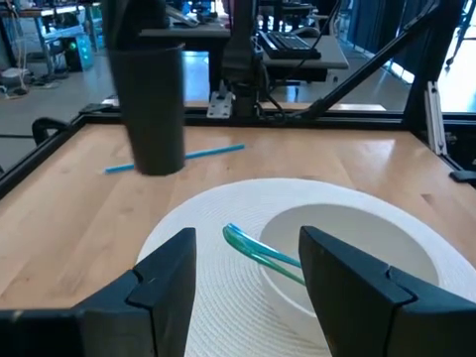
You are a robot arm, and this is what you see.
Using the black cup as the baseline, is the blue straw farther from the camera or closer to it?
Farther.
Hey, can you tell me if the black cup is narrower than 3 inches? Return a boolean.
True
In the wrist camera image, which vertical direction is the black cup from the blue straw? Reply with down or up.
Up.
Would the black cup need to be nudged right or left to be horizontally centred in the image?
Right.
